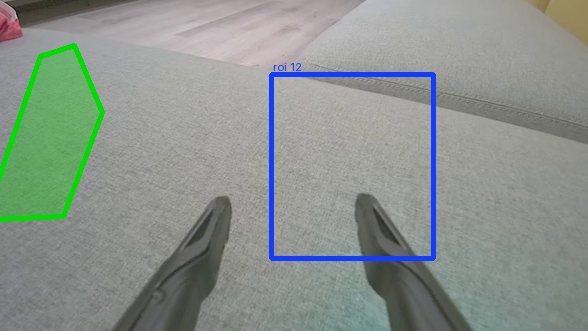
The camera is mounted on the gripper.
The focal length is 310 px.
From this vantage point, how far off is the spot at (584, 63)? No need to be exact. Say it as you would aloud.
Fifty centimetres.
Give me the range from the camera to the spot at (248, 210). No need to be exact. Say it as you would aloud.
Fourteen centimetres.
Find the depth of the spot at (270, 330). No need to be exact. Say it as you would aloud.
Ten centimetres.
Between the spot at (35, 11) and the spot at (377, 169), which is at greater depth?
The spot at (35, 11).
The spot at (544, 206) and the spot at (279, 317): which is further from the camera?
The spot at (544, 206).
